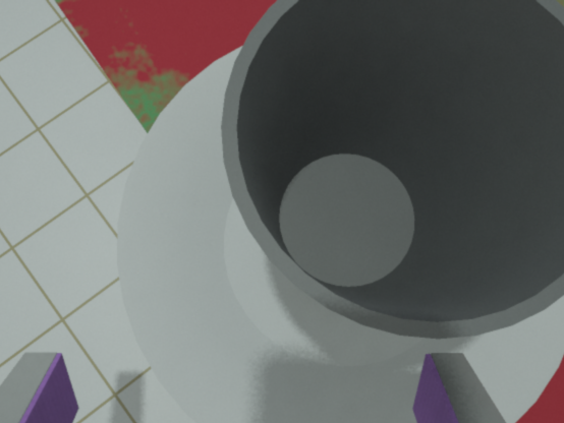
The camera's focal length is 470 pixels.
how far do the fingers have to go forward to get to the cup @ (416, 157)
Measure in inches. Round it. Roughly 3 in
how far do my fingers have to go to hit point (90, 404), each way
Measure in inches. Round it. Left: 2 in, down: 2 in and forward: 1 in
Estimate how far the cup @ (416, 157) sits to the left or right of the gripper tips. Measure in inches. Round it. Right: 2 in
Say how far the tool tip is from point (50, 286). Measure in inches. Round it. Roughly 4 in
